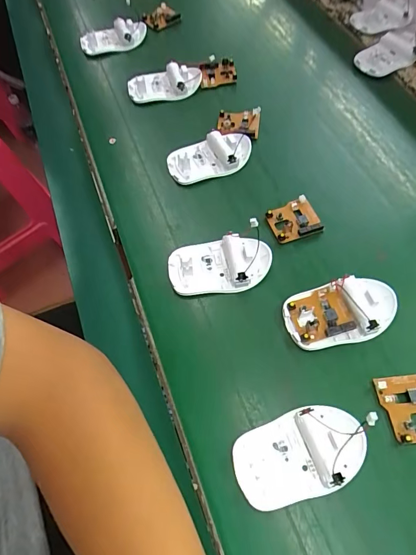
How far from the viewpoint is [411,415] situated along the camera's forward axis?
29.5 cm

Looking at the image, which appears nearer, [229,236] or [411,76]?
[229,236]

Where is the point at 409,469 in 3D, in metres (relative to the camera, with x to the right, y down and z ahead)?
(0.149, 0.142, 0.281)

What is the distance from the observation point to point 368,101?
1.581 ft

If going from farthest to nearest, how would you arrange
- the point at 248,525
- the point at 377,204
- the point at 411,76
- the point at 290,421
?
the point at 411,76
the point at 377,204
the point at 290,421
the point at 248,525

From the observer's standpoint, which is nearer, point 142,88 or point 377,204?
point 377,204

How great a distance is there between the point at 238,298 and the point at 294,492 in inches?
6.36

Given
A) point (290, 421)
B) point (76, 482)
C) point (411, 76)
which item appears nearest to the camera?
point (76, 482)

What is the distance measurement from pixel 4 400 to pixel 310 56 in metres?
0.69

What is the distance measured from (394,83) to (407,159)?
14.2 cm

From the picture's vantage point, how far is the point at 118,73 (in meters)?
0.52

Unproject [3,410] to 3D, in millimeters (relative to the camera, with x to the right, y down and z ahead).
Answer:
(-119, 77, 221)

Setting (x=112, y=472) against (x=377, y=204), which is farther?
(x=377, y=204)

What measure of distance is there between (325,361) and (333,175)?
21.5 cm

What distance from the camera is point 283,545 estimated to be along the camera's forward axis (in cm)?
25.9

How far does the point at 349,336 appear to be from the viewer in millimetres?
326

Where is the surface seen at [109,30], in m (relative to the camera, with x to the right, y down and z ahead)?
(-0.149, -0.371, 0.571)

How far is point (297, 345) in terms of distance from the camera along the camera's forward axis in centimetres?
32.7

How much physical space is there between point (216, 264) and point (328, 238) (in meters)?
0.12

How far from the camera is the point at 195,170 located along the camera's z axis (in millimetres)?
433

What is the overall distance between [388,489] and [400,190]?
11.34 inches

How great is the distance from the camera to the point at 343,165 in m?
0.42

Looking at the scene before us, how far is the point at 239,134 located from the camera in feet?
1.45
